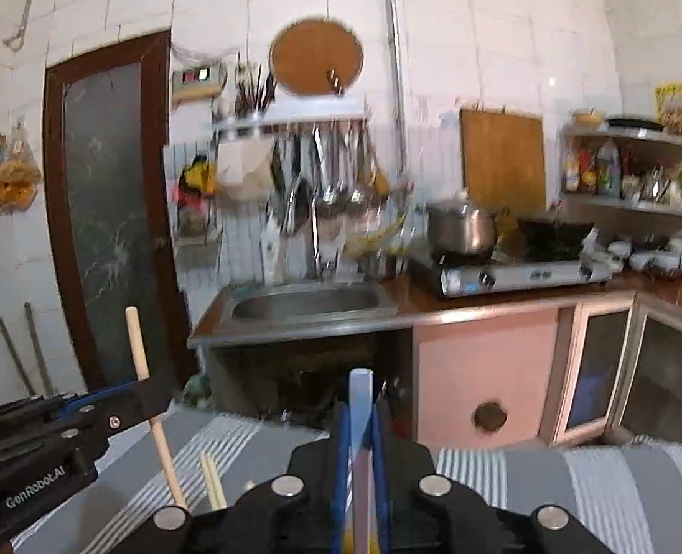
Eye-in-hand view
The depth of point (631, 423) is one hundred fourteen centimetres.
The depth of point (116, 382) is one hundred fifty-nine centimetres.
The depth of point (275, 414) is one hundred forty-seven centimetres.
The depth of point (330, 256) is one hundred fifty-one centimetres.
The depth of point (216, 405) is one hundred six centimetres.
The depth of point (617, 325) is one hundred sixteen centimetres.
